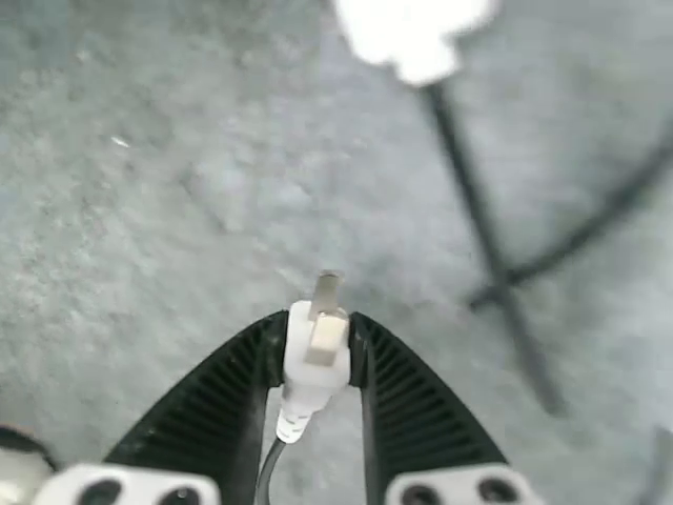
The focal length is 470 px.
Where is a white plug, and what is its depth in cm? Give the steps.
Pixel: (317, 363)
Opposite edges: (285, 355), (349, 362)
Size in the image = sqrt((349 - 285)**2 + (362 - 355)**2) = 64 px
True size ~ 1.6 cm
Distance from the camera = focal length * true size / size in the image = 470 * 1.6 / 64 = 11.8 cm
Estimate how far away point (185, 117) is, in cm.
12.1
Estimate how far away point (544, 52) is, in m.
0.116
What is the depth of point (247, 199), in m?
0.131
